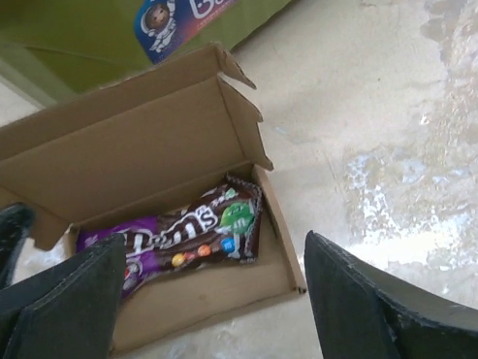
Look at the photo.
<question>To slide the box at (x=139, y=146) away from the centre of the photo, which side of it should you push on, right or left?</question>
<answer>Right</answer>
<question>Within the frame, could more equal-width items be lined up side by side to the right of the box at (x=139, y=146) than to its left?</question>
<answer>Yes</answer>
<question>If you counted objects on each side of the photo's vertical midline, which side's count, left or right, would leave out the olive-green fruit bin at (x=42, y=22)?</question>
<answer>Right</answer>
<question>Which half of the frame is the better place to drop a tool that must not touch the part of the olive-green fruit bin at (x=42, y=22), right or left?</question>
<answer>Right</answer>
